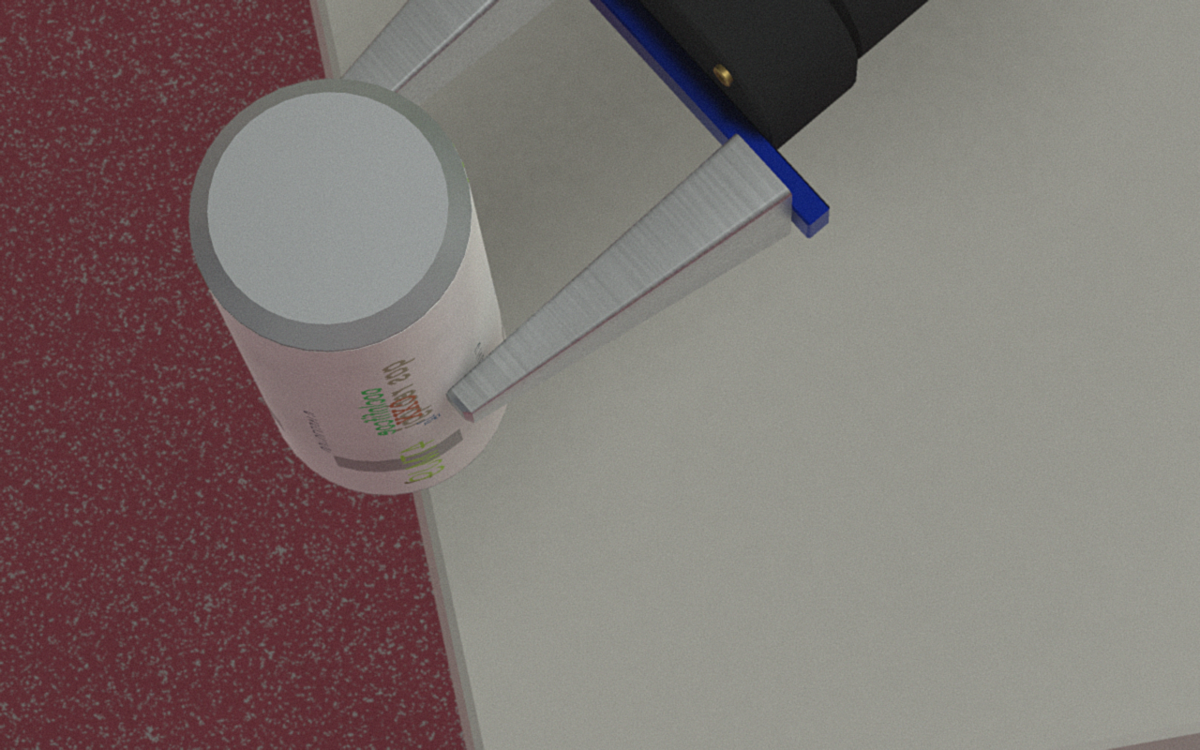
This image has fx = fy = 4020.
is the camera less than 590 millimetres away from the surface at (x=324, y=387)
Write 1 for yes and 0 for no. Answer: 0
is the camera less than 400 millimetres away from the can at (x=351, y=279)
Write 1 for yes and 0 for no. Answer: 0
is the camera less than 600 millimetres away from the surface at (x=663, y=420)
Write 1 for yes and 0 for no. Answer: 0
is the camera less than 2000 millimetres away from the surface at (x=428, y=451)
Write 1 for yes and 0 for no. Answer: 1
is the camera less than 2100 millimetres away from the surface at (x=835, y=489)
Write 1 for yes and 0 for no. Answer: 1
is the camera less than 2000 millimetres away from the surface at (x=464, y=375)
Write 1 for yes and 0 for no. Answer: 1
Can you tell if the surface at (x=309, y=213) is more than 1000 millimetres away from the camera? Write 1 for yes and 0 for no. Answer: 0
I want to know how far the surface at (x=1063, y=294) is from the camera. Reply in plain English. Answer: Its depth is about 1032 millimetres.
